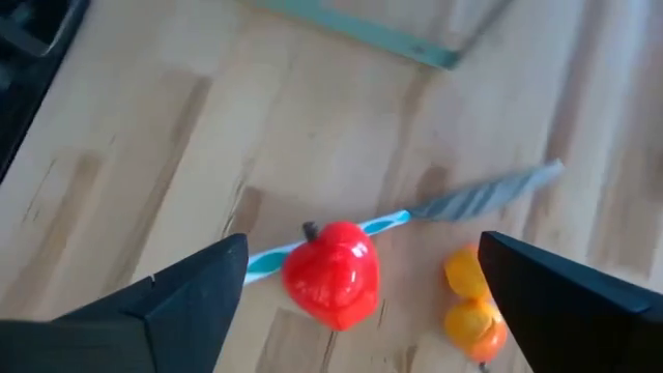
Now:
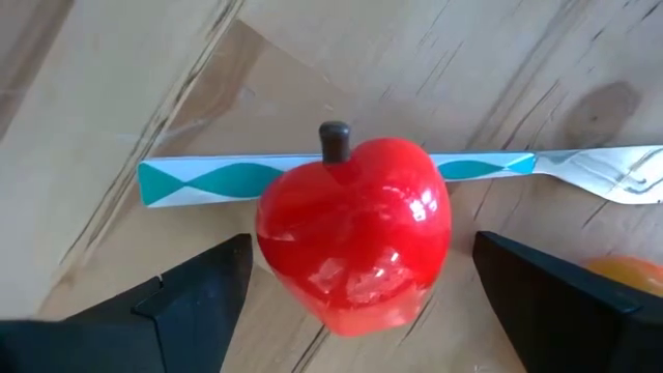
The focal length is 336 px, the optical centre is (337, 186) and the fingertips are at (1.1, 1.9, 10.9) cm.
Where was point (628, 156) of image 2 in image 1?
[453, 198]
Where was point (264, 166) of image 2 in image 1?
[280, 252]
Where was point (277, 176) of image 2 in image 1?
[286, 255]
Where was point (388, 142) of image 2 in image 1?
[335, 223]
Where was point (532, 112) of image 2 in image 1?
[401, 190]
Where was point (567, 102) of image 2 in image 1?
[415, 180]
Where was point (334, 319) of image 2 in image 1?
[334, 320]
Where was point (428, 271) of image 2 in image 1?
[371, 282]
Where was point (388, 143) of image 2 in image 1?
[335, 224]
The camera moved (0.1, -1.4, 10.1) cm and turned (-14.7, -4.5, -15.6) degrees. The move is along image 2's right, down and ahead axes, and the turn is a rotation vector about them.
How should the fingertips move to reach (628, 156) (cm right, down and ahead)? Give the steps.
Same point in image 1: (453, 198)
Lens distortion: small
Corrected for the turn = (453, 198) rotated by (14.7, 4.5, 15.6) degrees = (489, 147)
Shift in x = 489 − 628 = -139 px
Pixels from centre = 489 − 337 = 152 px
Depth = (focal length × move right − pixels from centre × move ahead) ÷ shift = (336 × 0.1 − 152 × 10.1) ÷ (-139) = (33.6 − 1535.2) ÷ (-139) = -1501.6 ÷ (-139) = 10.8 cm
Right of the camera = (x − centre x) × depth ÷ focal length = (628 − 337) × 10.8 ÷ 336 = 9.4 cm
Down from the camera = (y − centre y) × depth ÷ focal length = (156 − 186) × 10.8 ÷ 336 = -1.0 cm
Offset = (right, down, depth) − fingertips = (9.4, -1.0, 10.8) − (1.1, 1.9, 10.9) = (8.3, -2.9, -0.1) cm
Between the fingers? no
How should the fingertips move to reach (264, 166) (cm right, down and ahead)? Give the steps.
Same point in image 1: (280, 252)
Lens distortion: small
Corrected for the turn = (280, 252) rotated by (14.7, 4.5, 15.6) degrees = (303, 152)
Shift in x = 303 − 264 = 39 px
Pixels from centre = 303 − 337 = -34 px
Depth = (focal length × move right − pixels from centre × move ahead) ÷ shift = (336 × 0.1 − (-34) × 10.1) ÷ 39 = (33.6 − (-343.4)) ÷ 39 = 377 ÷ 39 = 9.7 cm
Right of the camera = (x − centre x) × depth ÷ focal length = (264 − 337) × 9.7 ÷ 336 = -2.1 cm
Down from the camera = (y − centre y) × depth ÷ focal length = (166 − 186) × 9.7 ÷ 336 = -0.6 cm
Offset = (right, down, depth) − fingertips = (-2.1, -0.6, 9.7) − (1.1, 1.9, 10.9) = (-3.2, -2.5, -1.2) cm
Between the fingers? no
